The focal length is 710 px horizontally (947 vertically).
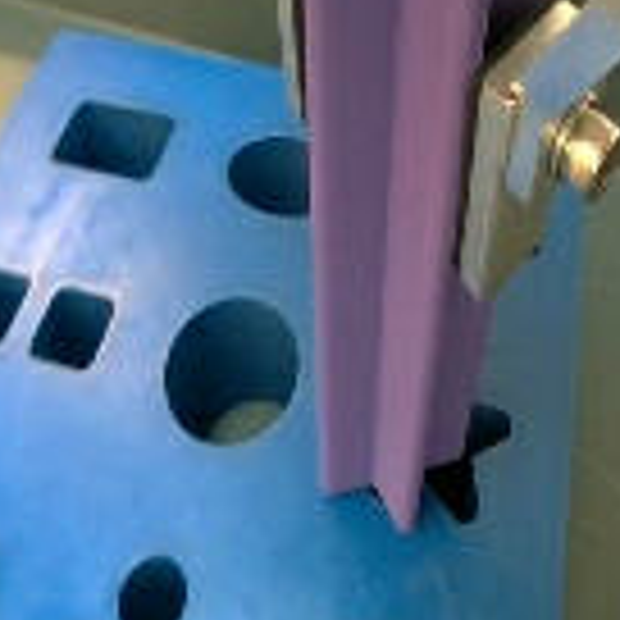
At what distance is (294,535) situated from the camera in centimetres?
20.5

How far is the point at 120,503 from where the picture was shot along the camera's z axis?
214mm

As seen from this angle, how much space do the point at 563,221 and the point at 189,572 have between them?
158 millimetres

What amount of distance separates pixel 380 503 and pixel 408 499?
0.067 feet

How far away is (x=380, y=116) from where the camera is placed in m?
0.133

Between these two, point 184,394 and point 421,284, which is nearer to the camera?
point 421,284

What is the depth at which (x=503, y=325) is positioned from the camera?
0.234 metres

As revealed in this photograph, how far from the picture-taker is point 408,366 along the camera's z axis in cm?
16.0

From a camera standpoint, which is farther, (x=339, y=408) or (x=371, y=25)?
(x=339, y=408)

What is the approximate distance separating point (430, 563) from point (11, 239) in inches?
6.80

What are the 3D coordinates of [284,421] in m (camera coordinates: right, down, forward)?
(-0.007, 0.026, 0.223)

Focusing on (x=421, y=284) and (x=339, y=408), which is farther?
(x=339, y=408)

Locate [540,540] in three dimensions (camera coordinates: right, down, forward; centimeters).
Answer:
(6.6, 4.9, 19.8)

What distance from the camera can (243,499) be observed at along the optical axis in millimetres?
212

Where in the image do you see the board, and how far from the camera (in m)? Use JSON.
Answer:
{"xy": [307, 608], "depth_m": 0.195}

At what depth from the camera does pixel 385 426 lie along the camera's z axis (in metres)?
0.177

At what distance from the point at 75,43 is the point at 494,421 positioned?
8.60 inches

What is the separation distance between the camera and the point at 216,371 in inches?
10.47
